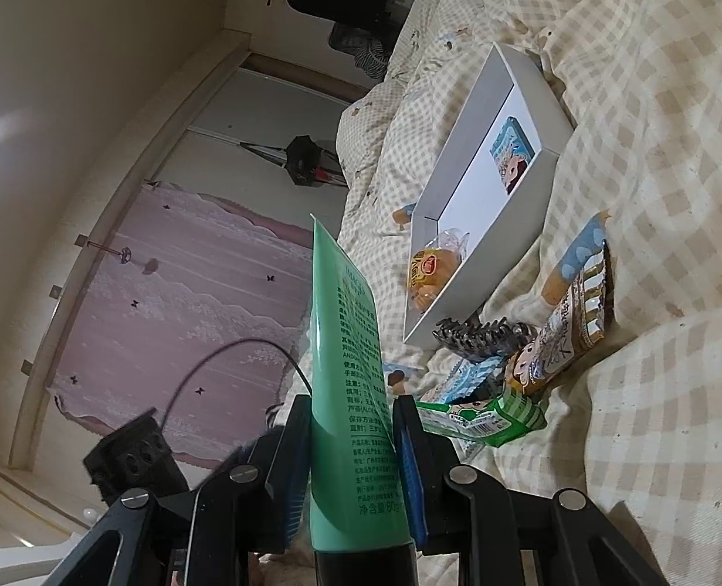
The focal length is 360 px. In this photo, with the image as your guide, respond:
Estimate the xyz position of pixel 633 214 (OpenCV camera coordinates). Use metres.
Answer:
(0.088, -0.027, 0.091)

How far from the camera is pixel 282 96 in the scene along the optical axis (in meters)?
2.427

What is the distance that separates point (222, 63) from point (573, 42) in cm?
276.8

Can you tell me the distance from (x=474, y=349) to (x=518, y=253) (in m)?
0.083

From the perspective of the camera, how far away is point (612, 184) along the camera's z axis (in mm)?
116

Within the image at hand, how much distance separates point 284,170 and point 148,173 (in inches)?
34.08

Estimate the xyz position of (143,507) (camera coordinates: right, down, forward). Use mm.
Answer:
(-47, 45, 57)

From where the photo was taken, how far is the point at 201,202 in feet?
6.144

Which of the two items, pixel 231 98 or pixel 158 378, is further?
pixel 231 98

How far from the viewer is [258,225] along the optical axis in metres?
1.944

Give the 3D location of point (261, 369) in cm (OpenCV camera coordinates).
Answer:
(-48.6, 37.0, 169.2)

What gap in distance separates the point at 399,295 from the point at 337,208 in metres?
1.847

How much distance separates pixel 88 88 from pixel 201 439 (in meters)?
1.915

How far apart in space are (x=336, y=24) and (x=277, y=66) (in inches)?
25.71

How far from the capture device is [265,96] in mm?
2374

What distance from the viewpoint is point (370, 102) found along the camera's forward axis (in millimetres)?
993

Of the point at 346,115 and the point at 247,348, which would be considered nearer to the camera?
the point at 346,115

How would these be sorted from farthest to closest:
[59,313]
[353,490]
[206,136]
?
[206,136], [59,313], [353,490]

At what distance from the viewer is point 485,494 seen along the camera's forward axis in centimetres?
6.5

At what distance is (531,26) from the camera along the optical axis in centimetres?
24.4

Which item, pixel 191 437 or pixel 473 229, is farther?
pixel 191 437

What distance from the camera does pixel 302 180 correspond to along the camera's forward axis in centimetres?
213.0

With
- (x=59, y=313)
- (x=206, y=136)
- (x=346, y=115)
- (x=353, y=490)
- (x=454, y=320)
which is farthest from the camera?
(x=206, y=136)
